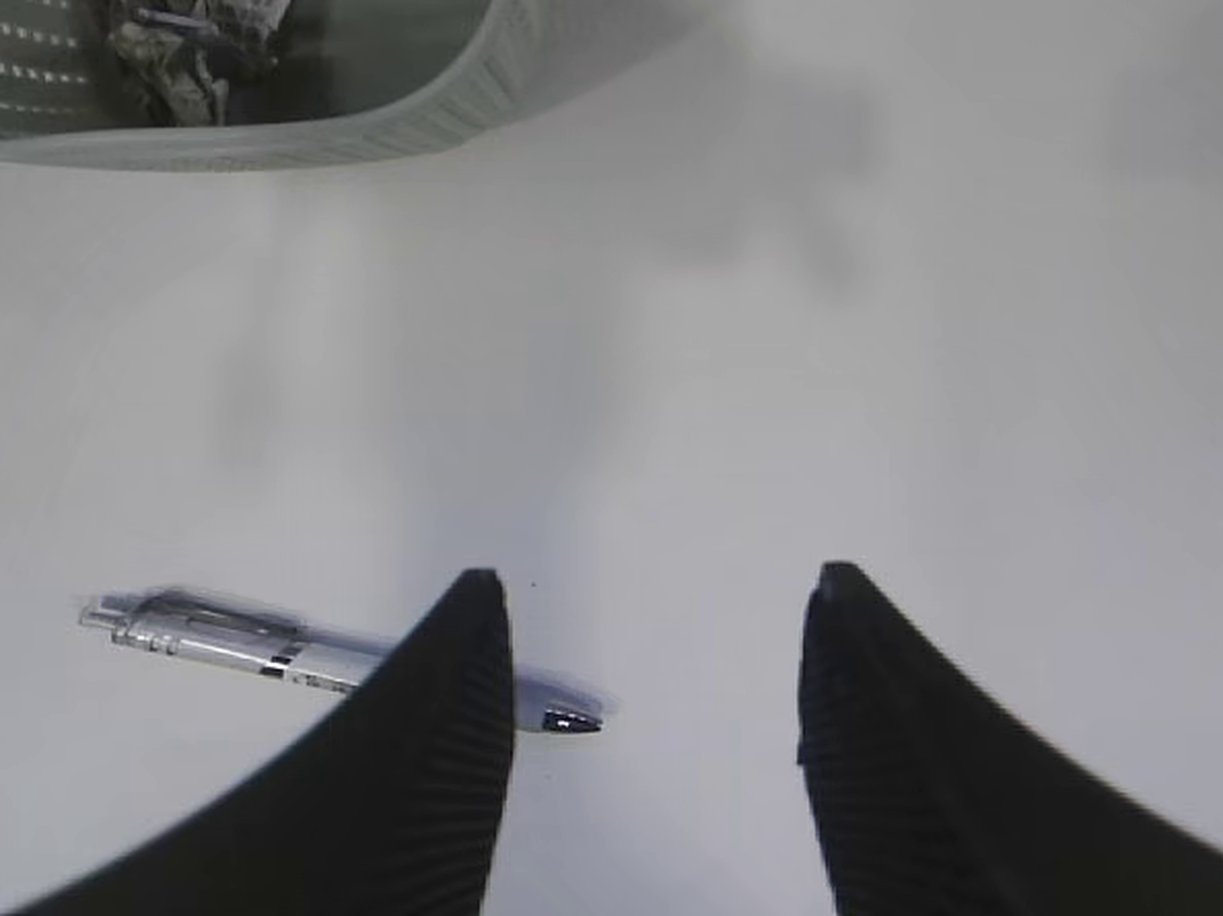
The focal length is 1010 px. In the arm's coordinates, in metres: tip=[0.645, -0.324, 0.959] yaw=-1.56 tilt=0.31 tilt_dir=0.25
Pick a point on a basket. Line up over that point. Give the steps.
Basket: at (464, 91)
Spot straight below the gripper: (684, 397)
Error right in the picture ≈ -0.042 m
Error up in the picture ≈ 0.072 m
Picture right, in the arm's axes = (cos(yaw), sin(yaw)) = (cos(-1.56), sin(-1.56)) = (0.011, -1.000)
Picture up, in the arm's axes = (-sin(yaw), cos(yaw)) = (1.000, 0.011)
Move = error right × picture right + error up × picture up = -0.042 × (0.011, -1.000) + 0.072 × (1.000, 0.011) = (0.072, 0.043) m
Goal = tip + move = (0.645, -0.324) + (0.072, 0.043) = (0.717, -0.281) m
Distance to move = √(0.072² + 0.043²) = 0.084 m
Lined up already (within 0.02 m)? 0.084 ≥ 0.02, so no
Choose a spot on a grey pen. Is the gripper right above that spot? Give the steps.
Grey pen: at (190, 626)
Spot straight below the gripper: (684, 397)
Error right in the picture ≈ -0.138 m
Error up in the picture ≈ -0.065 m
Picture right, in the arm's axes = (cos(yaw), sin(yaw)) = (cos(-1.56), sin(-1.56)) = (0.011, -1.000)
Picture up, in the arm's axes = (-sin(yaw), cos(yaw)) = (1.000, 0.011)
Move = error right × picture right + error up × picture up = -0.138 × (0.011, -1.000) + (-0.065) × (1.000, 0.011) = (-0.067, 0.137) m
Goal = tip + move = (0.645, -0.324) + (-0.067, 0.137) = (0.578, -0.187) m
Distance to move = √((-0.067)² + 0.137²) = 0.153 m
Lined up (within 0.02 m)? 0.153 ≥ 0.02, so no
